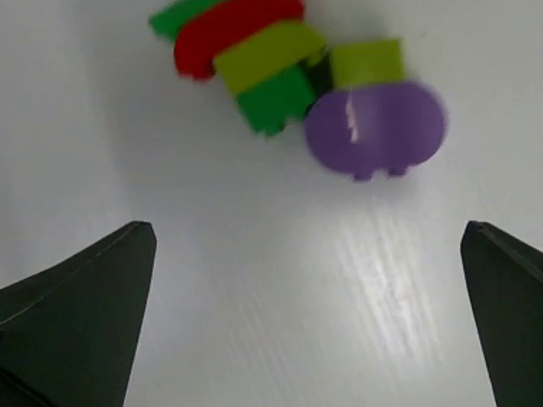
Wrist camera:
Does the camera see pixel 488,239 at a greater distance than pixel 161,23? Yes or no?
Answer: No.
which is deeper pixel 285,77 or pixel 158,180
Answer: pixel 158,180
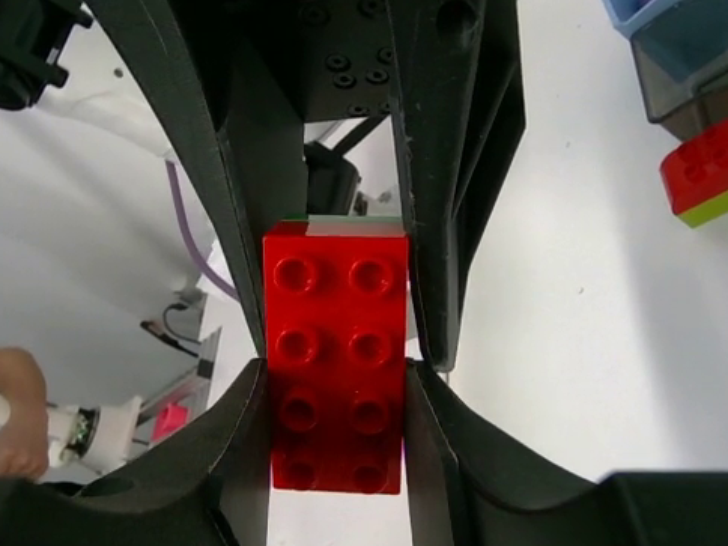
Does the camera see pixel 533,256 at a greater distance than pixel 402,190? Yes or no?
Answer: Yes.
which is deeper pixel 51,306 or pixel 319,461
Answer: pixel 51,306
